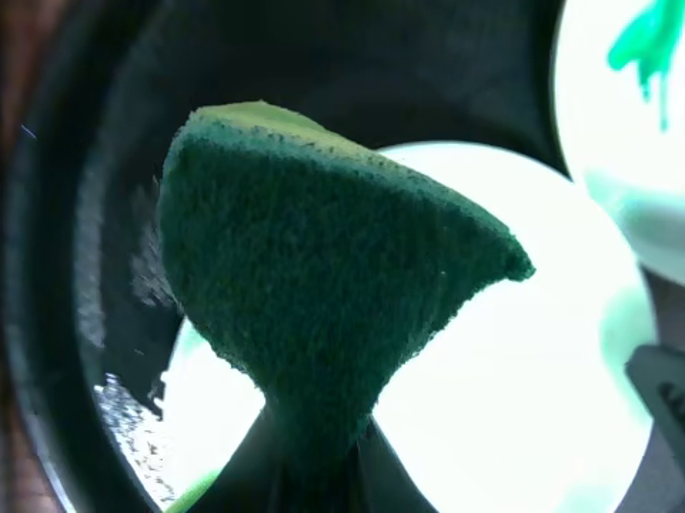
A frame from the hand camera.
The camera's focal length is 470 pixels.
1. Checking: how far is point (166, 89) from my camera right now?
5.9 inches
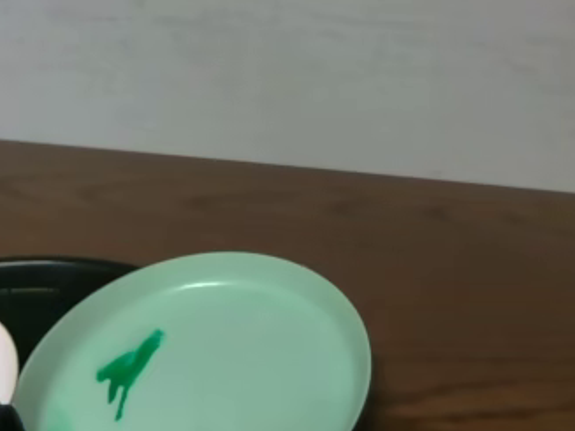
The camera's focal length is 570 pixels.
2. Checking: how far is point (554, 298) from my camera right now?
16.5 inches
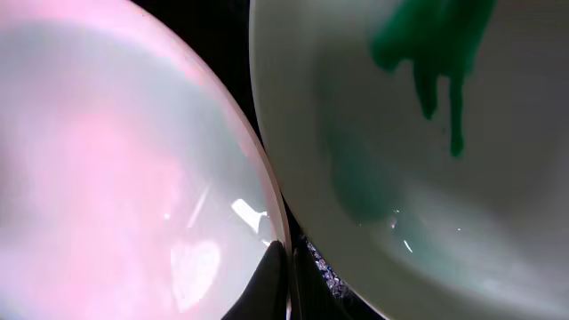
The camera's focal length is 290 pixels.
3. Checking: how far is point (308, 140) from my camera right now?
3.6 inches
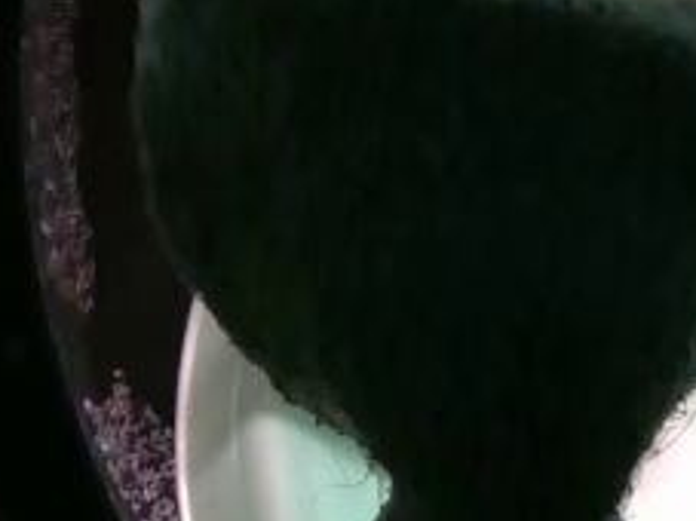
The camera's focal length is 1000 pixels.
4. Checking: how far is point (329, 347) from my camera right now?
3.1 inches
